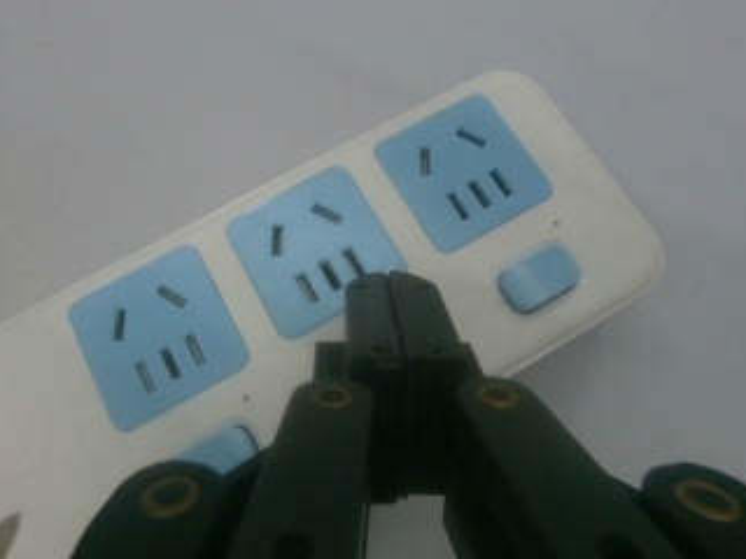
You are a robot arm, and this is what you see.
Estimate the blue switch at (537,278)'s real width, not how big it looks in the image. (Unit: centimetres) 1.1 cm
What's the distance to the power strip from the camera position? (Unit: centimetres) 12.4 cm
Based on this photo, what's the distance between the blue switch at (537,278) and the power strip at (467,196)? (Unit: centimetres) 2.6 cm
